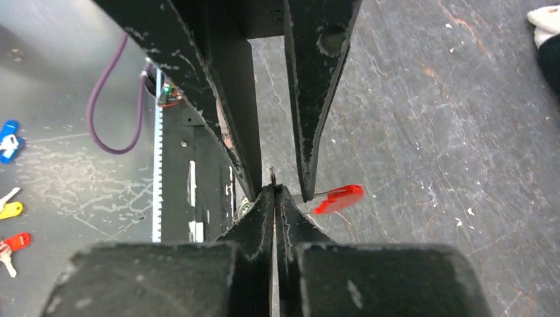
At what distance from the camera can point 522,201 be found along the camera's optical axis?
0.418 metres

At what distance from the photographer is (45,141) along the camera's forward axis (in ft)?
1.575

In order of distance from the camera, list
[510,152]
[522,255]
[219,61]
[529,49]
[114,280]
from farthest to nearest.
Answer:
[529,49], [510,152], [522,255], [219,61], [114,280]

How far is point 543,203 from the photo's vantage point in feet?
1.365

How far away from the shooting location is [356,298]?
0.030 meters

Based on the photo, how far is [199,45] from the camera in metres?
0.082

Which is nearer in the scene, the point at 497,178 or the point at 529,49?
the point at 497,178

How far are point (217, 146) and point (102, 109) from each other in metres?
0.217

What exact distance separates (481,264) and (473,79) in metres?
0.288

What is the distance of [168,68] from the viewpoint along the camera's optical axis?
0.287ft

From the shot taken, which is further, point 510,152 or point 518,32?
point 518,32

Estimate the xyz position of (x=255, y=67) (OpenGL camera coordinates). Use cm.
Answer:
(-3.9, 15.9, -49.1)

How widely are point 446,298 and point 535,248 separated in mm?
524

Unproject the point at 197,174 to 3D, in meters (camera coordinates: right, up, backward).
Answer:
(-0.129, -0.024, -0.452)

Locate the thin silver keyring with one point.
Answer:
(272, 175)

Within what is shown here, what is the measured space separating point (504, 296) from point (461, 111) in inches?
10.76

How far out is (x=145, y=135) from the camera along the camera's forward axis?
47.4cm

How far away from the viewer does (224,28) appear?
102 mm
